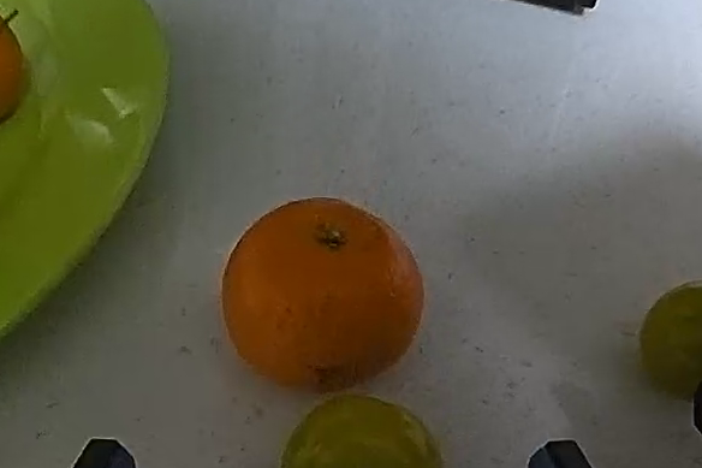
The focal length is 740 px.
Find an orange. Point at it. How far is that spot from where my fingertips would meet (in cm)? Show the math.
Where the fingertips would meet: pixel (332, 453), depth: about 13.1 cm
Orange: pixel (317, 284), depth: about 14.5 cm
Ahead = object depth - fingertip depth = 14.5 - 13.1 = 1.4 cm
Right of the fingertips: about -0.3 cm
Down from the fingertips: about -3.0 cm
Distance = sqrt(ahead^2 + right^2 + down^2) = sqrt(1.4^2 + (-0.3)^2 + (-3.0)^2) = 3.3 cm
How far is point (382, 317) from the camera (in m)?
0.149
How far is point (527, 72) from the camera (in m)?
0.245
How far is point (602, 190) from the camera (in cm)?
21.1
